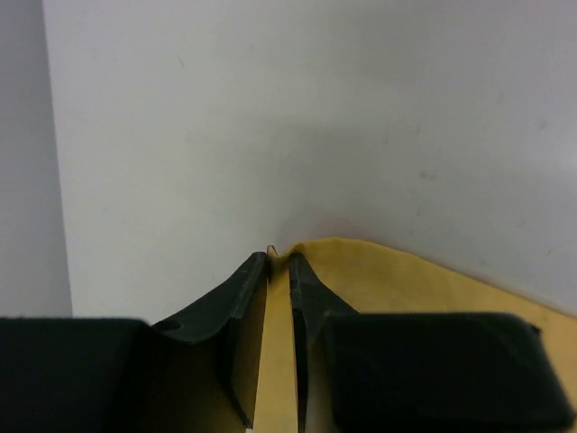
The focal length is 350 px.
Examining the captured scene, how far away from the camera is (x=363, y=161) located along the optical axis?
0.128 m

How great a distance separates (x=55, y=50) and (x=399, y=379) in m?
0.292

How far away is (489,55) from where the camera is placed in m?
0.100

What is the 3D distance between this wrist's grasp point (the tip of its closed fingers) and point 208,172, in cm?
5.9

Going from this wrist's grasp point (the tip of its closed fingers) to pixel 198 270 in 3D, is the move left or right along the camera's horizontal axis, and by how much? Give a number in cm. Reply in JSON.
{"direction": "left", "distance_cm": 4.6}

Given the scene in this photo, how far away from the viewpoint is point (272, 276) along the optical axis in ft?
0.525

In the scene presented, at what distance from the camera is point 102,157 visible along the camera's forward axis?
0.750 ft

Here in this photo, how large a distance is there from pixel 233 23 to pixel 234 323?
0.419 feet

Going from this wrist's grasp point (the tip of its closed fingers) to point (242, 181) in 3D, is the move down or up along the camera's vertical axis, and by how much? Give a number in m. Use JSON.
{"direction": "up", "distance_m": 0.035}

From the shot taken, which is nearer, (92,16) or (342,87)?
(342,87)

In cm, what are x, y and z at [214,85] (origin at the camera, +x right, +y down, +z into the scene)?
(-3.5, -6.2, 16.1)

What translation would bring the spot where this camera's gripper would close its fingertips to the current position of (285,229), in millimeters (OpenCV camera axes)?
(3, -13, 6)

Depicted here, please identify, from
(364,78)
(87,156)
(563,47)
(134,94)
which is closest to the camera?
(563,47)

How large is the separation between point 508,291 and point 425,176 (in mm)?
45

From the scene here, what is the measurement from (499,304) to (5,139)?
0.400m

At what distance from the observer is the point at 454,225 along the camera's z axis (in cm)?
11.5

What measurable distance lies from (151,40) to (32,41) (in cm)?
19.3

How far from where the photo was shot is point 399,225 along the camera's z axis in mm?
126

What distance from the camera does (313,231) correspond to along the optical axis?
0.147 m

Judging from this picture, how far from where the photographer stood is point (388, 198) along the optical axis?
12.6cm

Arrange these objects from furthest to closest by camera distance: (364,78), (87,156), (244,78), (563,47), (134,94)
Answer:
(87,156) → (134,94) → (244,78) → (364,78) → (563,47)

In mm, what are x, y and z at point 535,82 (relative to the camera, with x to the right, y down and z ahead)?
(67, -38, 96)

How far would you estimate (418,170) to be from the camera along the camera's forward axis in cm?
11.8

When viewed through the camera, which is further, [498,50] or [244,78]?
[244,78]

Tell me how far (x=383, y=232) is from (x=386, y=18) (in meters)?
0.072

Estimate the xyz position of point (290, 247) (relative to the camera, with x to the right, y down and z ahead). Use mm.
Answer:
(0, 11, 155)

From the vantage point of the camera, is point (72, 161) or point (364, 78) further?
point (72, 161)
